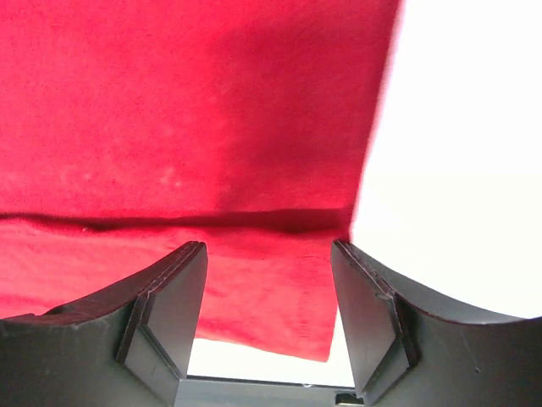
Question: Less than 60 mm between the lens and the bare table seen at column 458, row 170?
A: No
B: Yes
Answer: A

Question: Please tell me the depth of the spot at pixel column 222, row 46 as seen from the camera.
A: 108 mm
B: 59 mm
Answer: A

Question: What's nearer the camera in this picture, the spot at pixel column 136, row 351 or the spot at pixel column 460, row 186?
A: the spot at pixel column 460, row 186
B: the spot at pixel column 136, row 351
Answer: B

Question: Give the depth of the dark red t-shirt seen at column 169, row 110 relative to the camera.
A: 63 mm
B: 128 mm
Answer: B

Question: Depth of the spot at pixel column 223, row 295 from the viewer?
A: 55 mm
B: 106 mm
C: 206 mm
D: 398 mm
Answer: C

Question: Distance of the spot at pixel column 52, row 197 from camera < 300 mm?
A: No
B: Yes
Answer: B

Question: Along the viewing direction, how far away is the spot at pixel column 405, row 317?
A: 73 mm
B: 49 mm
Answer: A

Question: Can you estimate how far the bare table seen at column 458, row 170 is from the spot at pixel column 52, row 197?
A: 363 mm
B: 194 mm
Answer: B

